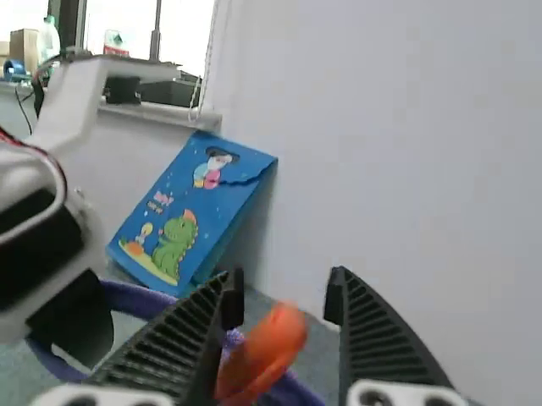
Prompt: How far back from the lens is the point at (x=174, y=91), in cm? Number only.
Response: 75.7

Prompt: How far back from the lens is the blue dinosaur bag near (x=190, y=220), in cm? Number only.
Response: 58.5

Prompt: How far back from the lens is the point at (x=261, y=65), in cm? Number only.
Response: 61.1

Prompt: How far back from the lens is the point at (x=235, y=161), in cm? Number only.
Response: 61.2

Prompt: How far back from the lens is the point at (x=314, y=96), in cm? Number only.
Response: 55.3

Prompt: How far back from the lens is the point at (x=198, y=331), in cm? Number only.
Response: 9.6

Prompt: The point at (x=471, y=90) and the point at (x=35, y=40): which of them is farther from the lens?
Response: point at (x=35, y=40)

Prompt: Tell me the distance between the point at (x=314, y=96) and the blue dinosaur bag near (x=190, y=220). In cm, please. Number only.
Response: 26.3

